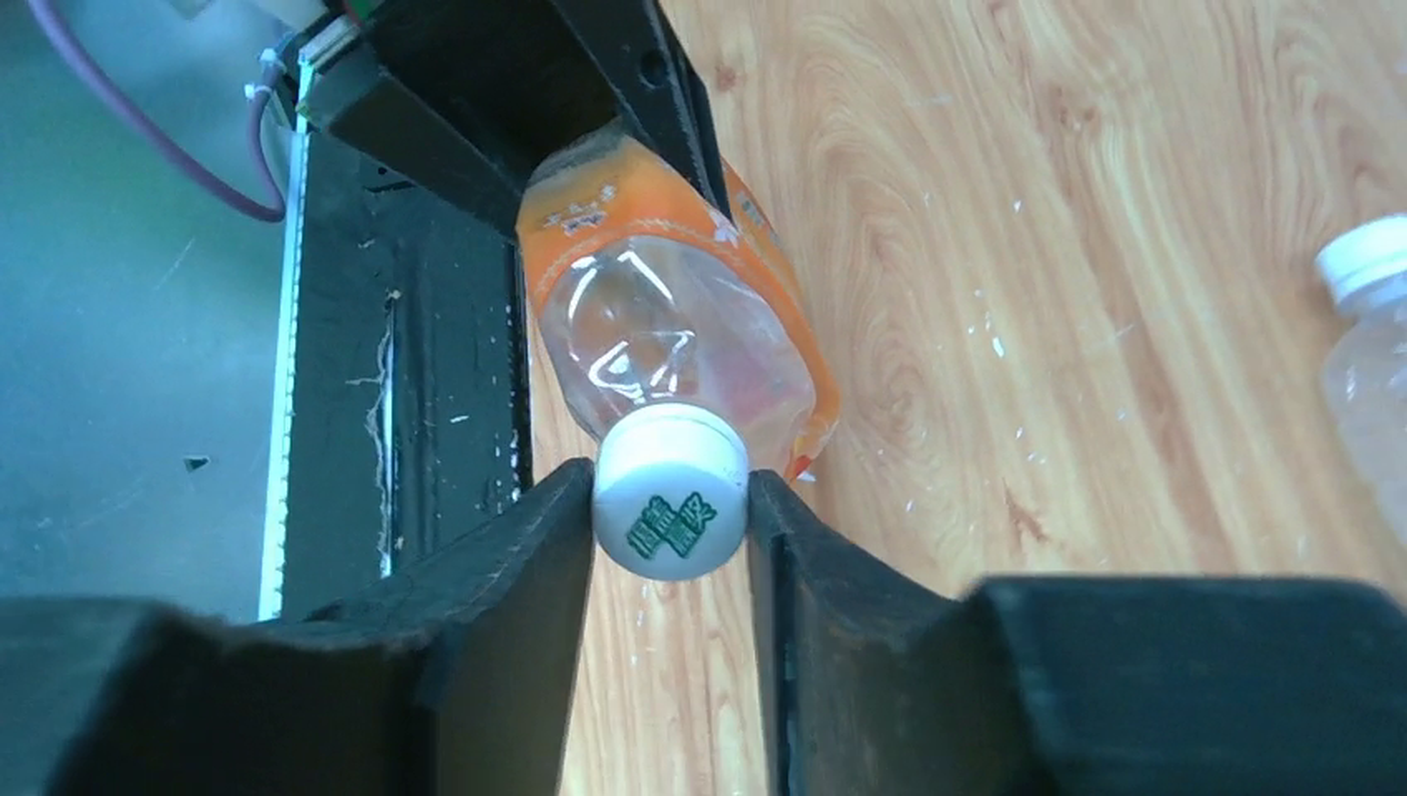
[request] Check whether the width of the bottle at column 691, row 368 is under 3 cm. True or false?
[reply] False.
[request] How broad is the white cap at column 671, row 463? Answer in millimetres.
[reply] Probably around 28 mm.
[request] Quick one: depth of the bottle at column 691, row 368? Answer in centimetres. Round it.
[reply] Estimated at 15 cm.
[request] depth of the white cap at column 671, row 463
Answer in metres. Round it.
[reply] Roughly 0.13 m.
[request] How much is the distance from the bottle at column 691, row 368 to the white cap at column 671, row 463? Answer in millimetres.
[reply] 31 mm
